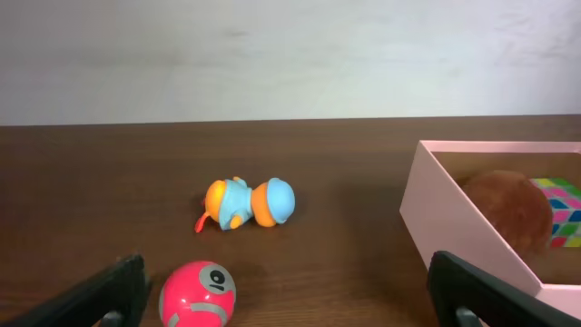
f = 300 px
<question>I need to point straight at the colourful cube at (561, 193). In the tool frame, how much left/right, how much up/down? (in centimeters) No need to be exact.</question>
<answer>30 cm to the right / 10 cm down</answer>
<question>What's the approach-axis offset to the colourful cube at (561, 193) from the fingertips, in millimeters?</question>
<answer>roughly 206 mm</answer>
